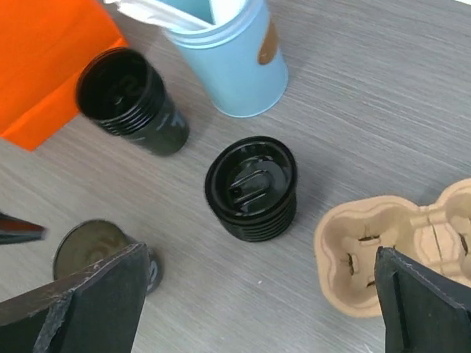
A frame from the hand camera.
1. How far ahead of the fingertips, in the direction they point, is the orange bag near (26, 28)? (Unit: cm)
34.1
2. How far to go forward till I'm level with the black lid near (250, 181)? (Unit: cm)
18.7
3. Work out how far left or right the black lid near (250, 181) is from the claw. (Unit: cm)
left by 1.4
